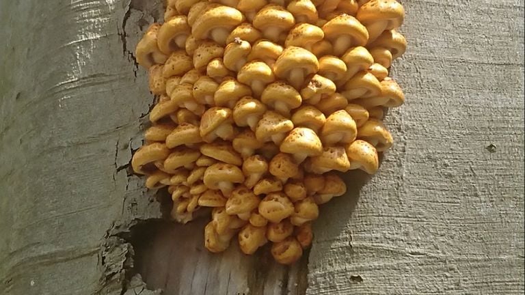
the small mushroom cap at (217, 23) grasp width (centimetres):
4.7
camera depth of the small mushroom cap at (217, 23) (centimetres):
85.6
